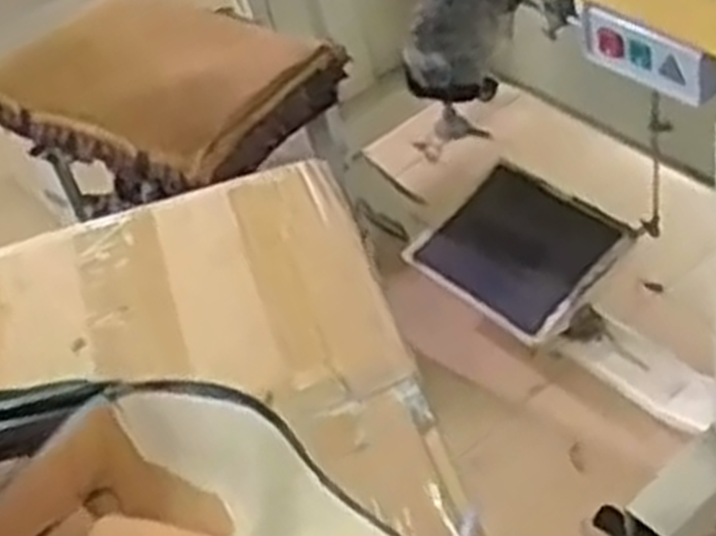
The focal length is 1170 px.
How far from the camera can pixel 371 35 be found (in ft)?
5.566

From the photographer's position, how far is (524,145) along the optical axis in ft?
5.681

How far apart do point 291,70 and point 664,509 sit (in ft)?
1.947

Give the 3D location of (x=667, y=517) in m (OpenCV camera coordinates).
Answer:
(0.315, 0.254, 1.162)

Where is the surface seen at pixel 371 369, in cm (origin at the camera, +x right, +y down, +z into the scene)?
(0.9, 6.1, 71.4)

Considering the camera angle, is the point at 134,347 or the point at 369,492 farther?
the point at 134,347

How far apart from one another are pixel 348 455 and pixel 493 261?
0.859m

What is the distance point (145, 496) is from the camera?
59.7cm

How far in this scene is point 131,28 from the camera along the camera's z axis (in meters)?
1.304

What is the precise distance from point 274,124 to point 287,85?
44mm

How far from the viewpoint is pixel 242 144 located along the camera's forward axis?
1.190m

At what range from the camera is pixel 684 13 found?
28.75 inches

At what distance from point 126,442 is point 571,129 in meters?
1.131

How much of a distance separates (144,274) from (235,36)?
1.838 ft

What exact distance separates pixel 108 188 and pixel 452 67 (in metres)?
0.497

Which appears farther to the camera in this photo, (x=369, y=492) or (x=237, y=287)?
(x=237, y=287)

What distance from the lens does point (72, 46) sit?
51.38 inches

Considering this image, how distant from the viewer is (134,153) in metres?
1.219

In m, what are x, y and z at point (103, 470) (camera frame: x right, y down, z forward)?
(-0.123, 0.100, 0.602)

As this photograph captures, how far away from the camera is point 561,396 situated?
1.472 metres
